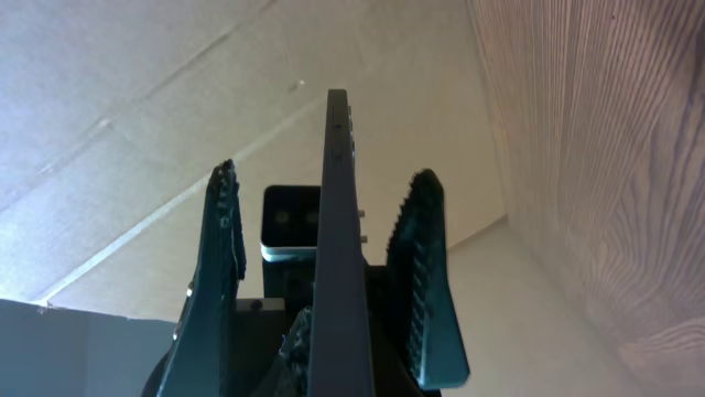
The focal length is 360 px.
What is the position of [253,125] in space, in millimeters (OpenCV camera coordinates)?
(-121, -91, 455)

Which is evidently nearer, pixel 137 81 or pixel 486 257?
pixel 137 81

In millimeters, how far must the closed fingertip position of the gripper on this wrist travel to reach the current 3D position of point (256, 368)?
58

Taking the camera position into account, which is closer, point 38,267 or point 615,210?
point 615,210

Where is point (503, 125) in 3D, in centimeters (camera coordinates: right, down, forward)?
(24.7, -11.4, 56.8)

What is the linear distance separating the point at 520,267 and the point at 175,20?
37.92 inches

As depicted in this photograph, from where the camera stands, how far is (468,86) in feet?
1.787

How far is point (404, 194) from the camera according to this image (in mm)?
706

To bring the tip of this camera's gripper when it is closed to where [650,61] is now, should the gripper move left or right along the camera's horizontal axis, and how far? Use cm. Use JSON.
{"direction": "right", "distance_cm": 20.6}

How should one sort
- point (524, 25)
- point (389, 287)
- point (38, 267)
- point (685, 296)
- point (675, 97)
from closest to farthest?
point (389, 287) < point (675, 97) < point (524, 25) < point (685, 296) < point (38, 267)

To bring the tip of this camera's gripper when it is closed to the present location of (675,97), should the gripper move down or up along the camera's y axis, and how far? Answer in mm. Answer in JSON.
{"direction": "up", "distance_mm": 102}

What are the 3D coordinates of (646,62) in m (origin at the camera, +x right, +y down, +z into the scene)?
(0.207, -0.093, 0.246)

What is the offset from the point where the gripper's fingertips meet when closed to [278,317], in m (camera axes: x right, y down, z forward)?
(-0.033, 0.022, 0.075)

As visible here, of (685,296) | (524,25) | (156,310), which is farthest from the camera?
(156,310)

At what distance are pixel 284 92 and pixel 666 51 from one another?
13.92 inches

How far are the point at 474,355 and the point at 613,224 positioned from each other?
623 millimetres

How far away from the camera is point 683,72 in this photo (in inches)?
8.87

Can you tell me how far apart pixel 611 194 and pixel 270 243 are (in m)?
0.389

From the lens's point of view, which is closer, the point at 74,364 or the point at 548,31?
the point at 548,31

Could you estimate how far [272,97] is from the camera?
17.18 inches

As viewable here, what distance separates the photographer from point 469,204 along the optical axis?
844 mm

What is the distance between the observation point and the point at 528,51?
373 mm

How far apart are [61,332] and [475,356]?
9.503 feet

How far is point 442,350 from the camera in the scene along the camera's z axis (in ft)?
0.422

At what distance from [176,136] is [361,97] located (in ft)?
0.788

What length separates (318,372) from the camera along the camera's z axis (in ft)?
0.199

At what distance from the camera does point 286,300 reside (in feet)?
0.567
